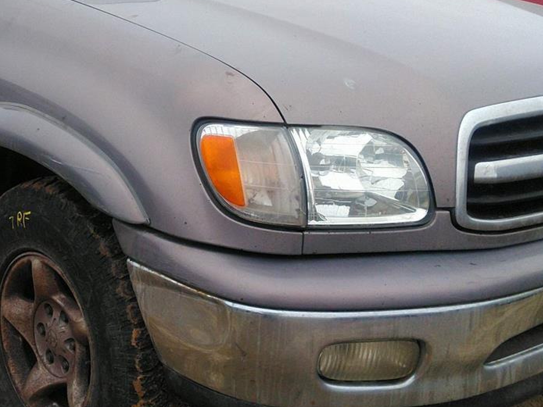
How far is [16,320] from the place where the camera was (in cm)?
241

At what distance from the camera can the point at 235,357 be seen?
1878 millimetres

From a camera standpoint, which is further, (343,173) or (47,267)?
(47,267)

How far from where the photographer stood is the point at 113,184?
1.98m

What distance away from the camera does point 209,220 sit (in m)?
1.89

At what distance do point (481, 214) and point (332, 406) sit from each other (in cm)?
53

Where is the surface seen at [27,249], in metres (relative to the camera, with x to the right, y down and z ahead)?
(-0.63, 0.12, 2.29)

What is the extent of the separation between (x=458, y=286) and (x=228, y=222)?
0.49m

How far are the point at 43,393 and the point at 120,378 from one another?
473 millimetres

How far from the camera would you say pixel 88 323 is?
211 centimetres

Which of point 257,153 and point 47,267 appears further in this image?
point 47,267

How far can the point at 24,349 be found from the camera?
2.49 meters

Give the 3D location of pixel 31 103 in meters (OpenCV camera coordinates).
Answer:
(-0.61, -0.25, 2.25)

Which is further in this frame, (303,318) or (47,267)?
(47,267)

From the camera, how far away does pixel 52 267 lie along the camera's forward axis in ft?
7.38

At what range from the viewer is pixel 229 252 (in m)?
1.90

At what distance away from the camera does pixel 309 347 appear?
1.85 metres

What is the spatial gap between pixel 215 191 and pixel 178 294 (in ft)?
0.77

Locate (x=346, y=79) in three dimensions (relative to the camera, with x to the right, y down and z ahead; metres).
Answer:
(0.16, -0.27, 2.02)

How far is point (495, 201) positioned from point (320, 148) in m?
0.41

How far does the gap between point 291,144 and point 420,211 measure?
0.31 meters
